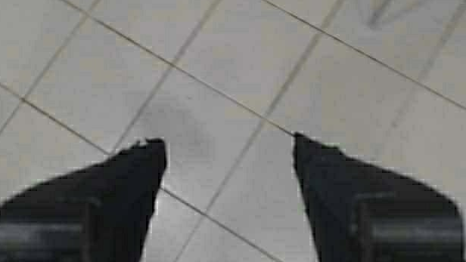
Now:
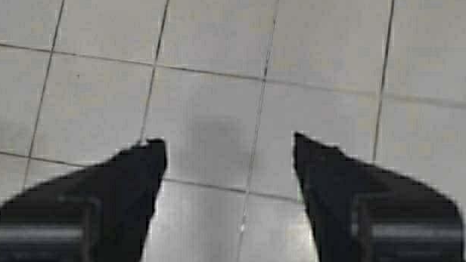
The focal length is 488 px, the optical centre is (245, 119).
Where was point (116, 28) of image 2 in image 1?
[241, 71]
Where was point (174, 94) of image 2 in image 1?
[273, 156]
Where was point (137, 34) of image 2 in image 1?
[258, 85]
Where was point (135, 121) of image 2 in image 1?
[226, 167]
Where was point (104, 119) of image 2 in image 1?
[197, 153]
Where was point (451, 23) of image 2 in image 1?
out of view
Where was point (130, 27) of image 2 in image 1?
[254, 76]
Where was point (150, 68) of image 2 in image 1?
[259, 122]
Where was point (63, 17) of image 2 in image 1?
[195, 41]
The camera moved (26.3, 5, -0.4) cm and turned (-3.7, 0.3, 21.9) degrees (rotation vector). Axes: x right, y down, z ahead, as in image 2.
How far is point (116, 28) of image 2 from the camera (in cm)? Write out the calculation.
Same point in image 1: (241, 71)
Lens distortion: small
With the camera's turn undone = (241, 71) rotated by (3.7, -0.3, -21.9) degrees = (215, 45)
Disparity in x = 215 - 116 = 99 px
Pixels from centre = 215 - 245 = -30 px
Depth = (focal length × move right - pixels from centre × move ahead) / disparity = (488 × 26.3 - (-30) × (-0.4)) / 99 = (12834.4 - 12) / 99 = 12822.4 / 99 = 129.5 cm
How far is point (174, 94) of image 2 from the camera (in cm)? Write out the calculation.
Same point in image 1: (273, 156)
Lens distortion: small
With the camera's turn undone = (273, 156) rotated by (3.7, -0.3, -21.9) degrees = (276, 113)
Disparity in x = 276 - 174 = 102 px
Pixels from centre = 276 - 245 = 31 px
Depth = (focal length × move right - pixels from centre × move ahead) / disparity = (488 × 26.3 - 31 × (-0.4)) / 102 = (12834.4 - (-12.4)) / 102 = 12846.8 / 102 = 125.9 cm
